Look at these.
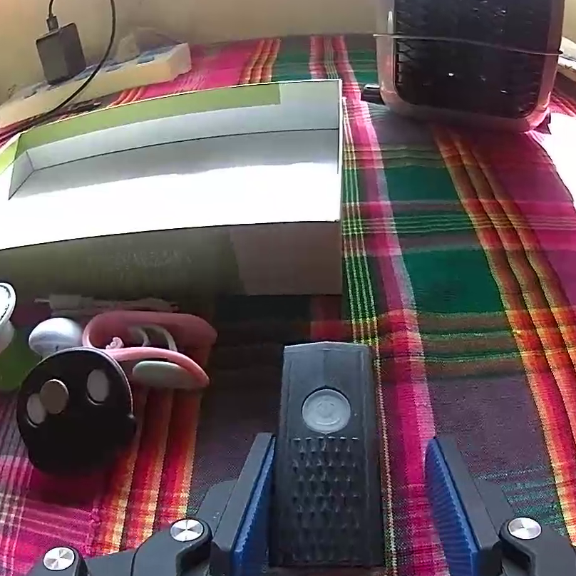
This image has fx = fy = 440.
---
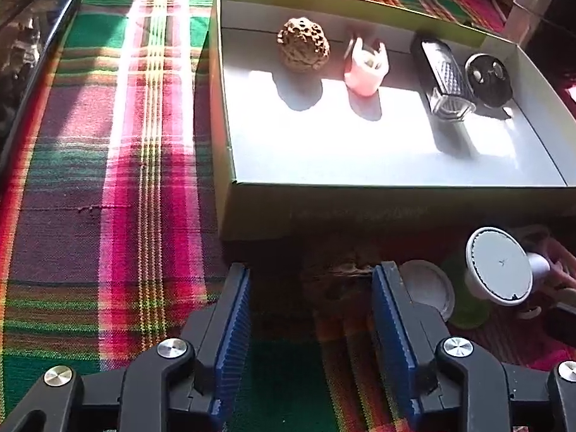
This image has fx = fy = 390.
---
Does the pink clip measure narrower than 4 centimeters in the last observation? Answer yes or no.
yes

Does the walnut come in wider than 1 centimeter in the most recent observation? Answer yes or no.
yes

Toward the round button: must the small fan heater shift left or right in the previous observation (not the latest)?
left

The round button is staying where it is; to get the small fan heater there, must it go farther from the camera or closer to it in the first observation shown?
closer

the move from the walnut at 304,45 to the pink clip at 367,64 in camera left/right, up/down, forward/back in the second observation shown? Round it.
4 centimeters to the right, 0 centimeters down, 3 centimeters forward

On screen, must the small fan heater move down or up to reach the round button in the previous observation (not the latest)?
down

